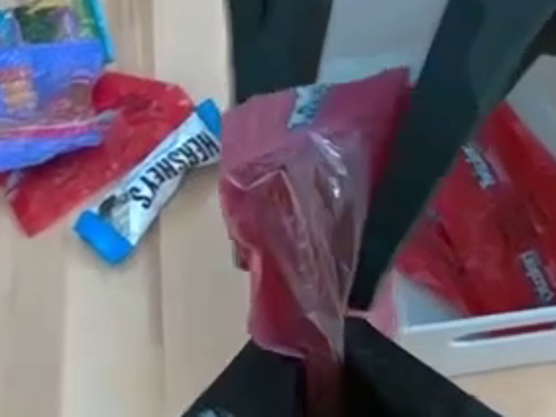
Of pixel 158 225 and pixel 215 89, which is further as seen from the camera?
pixel 215 89

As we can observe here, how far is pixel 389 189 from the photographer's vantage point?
0.103 m

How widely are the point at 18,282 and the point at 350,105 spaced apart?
0.250 metres

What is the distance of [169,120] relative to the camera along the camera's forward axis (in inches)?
13.38

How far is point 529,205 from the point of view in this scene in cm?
27.5

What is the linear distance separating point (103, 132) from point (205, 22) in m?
0.099

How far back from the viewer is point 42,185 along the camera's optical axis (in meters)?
0.327

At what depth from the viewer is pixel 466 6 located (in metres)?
0.102

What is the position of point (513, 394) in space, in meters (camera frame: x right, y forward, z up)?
(0.095, 0.254, -0.075)

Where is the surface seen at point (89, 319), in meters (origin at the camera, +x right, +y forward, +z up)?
(-0.087, 0.291, -0.051)

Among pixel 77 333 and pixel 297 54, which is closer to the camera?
pixel 297 54

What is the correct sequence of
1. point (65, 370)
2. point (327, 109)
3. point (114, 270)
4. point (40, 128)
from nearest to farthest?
point (327, 109) → point (65, 370) → point (114, 270) → point (40, 128)

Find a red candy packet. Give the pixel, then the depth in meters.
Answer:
(309, 217), 0.096 meters

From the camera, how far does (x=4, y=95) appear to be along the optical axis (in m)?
0.354

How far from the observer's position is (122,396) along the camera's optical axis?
10.66 inches

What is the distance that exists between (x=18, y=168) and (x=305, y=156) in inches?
10.35

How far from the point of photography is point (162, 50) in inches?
14.82

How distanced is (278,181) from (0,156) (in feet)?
0.866
